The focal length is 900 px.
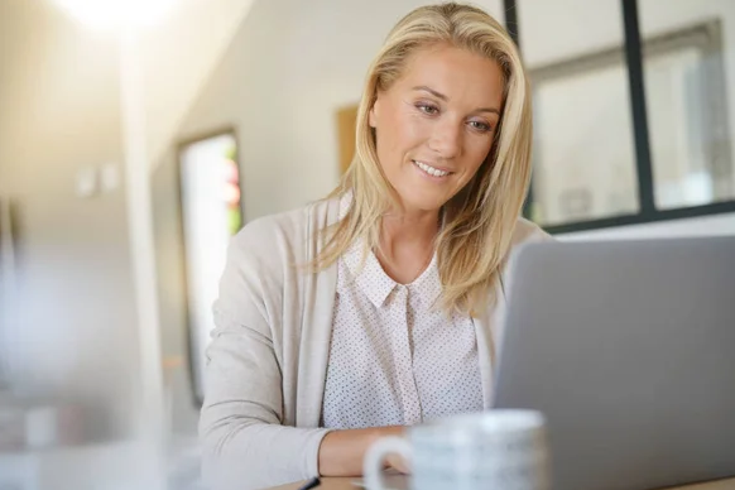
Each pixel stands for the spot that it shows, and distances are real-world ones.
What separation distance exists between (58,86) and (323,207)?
3.24 metres

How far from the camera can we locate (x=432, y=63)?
52.0 inches

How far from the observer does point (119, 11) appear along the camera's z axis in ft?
14.4

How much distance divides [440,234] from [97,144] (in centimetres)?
319

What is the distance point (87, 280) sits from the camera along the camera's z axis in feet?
13.7

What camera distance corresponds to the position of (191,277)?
14.4 ft

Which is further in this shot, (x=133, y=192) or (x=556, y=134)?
(x=133, y=192)

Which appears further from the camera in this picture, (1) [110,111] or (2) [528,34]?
(1) [110,111]

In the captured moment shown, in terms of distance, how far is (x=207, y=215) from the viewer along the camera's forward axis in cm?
442

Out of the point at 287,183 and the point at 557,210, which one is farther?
the point at 287,183

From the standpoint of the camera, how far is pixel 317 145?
4108 millimetres

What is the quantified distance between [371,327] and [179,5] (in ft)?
11.5

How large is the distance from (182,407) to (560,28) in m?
2.43

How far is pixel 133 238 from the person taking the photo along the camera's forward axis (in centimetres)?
429

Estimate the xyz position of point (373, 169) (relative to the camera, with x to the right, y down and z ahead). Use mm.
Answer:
(9, -114, 1362)

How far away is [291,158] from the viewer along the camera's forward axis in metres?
4.17

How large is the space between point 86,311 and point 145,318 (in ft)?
0.92

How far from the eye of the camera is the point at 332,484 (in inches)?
35.6

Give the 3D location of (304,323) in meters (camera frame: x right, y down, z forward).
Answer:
(-0.09, 0.11, 1.24)

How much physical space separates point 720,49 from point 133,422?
2.98 metres

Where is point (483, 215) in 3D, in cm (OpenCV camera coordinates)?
(18, -5, 141)
